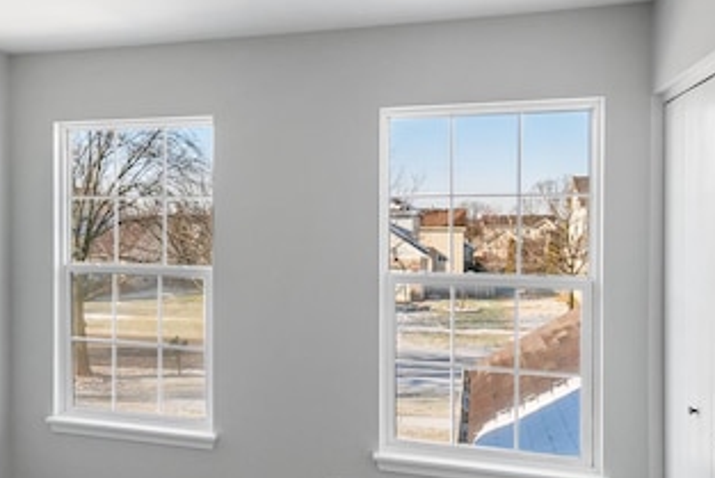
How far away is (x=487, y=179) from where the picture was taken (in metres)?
3.59

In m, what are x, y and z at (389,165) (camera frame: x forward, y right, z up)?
(3.65, 0.13, 0.34)

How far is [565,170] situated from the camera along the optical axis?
3.55m

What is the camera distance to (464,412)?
11.7ft

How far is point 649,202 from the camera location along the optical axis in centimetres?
337

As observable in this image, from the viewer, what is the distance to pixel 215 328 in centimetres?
369

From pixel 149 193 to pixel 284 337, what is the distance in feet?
3.59

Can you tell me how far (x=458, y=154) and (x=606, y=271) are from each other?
818 mm

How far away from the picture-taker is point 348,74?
3.61 meters

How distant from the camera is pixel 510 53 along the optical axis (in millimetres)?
3512

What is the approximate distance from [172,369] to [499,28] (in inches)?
89.0

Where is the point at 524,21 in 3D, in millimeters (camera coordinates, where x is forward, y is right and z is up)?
(3510, 683, 918)

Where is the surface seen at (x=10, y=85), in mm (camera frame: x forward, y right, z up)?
(3914, -1914, 855)

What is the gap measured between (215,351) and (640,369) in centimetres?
191

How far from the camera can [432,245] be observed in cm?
362

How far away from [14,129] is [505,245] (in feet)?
8.69

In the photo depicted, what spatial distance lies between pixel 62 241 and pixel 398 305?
6.14 feet

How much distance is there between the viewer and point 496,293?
3569 mm
